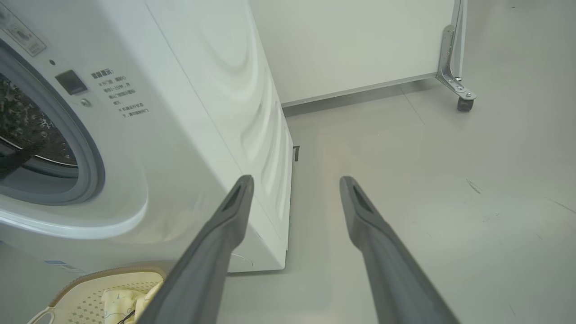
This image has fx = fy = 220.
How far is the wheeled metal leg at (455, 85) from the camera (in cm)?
70.2
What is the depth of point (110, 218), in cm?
35.7
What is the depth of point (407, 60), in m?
0.71
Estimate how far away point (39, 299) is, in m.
0.56
